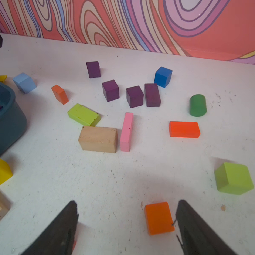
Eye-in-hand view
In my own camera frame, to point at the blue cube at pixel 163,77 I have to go up.
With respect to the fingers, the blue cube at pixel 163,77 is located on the right.
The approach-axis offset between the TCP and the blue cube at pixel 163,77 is 28 cm.
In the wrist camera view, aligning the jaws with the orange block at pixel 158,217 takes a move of 4 cm to the right and 8 cm down.
